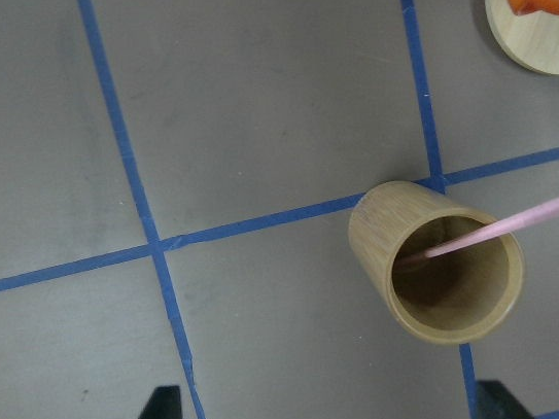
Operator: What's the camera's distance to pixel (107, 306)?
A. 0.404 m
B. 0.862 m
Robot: A. 0.404 m
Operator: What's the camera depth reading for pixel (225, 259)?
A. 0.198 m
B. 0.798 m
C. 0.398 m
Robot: C. 0.398 m
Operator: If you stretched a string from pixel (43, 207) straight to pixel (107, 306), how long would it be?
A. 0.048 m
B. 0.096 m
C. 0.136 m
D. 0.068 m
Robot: B. 0.096 m
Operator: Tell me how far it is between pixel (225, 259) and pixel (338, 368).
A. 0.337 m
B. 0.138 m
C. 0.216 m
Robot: B. 0.138 m
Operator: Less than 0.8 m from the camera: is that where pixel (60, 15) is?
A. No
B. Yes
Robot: B. Yes
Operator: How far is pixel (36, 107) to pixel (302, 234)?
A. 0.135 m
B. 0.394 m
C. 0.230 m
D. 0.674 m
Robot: C. 0.230 m
